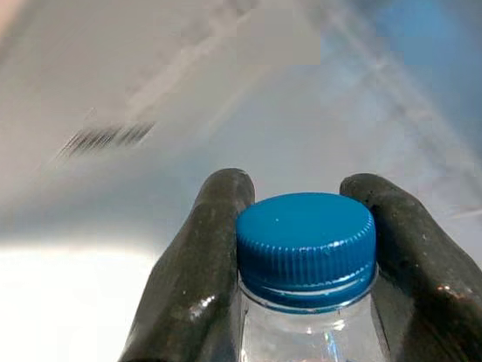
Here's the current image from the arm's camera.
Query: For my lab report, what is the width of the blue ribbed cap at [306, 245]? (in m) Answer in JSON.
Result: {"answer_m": 0.026}
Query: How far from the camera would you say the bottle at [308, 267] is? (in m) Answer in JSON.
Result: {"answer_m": 0.062}
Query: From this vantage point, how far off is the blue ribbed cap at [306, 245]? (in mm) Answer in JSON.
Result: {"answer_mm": 63}
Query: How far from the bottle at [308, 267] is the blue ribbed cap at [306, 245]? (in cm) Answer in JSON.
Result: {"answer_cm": 0.4}
